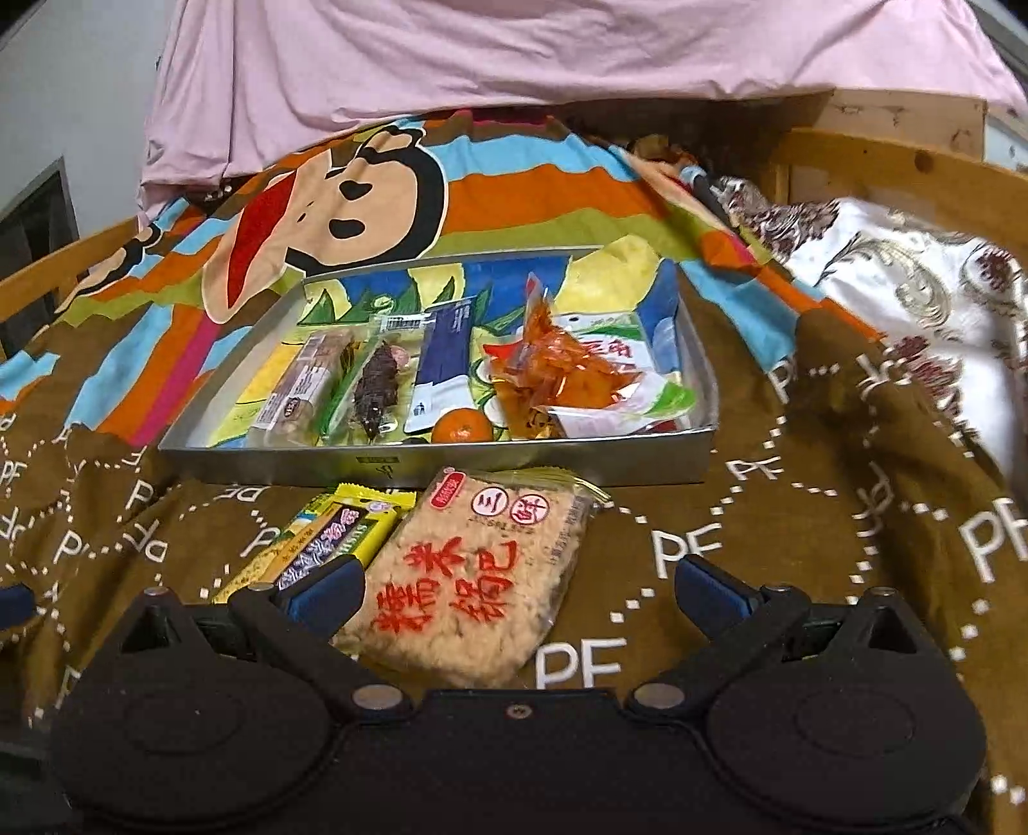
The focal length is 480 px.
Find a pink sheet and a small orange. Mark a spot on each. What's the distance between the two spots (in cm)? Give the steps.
Pink sheet: at (547, 58), depth ≈ 50.9 cm
Small orange: at (461, 425), depth ≈ 24.8 cm
Offset across the image ≈ 53.2 cm
Depth offset = 50.9 − 24.8 = 26.1 cm
Straight-line distance = √(offset across the image² + depth offset²) = √(53.2² + 26.1²) = 59.3 cm
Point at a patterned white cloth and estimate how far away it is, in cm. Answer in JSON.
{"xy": [900, 308], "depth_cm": 24.3}
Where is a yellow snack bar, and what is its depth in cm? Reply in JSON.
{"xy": [320, 546], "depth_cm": 20.2}
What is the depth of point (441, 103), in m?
0.565
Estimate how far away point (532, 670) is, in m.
0.153
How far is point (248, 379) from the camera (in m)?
0.365
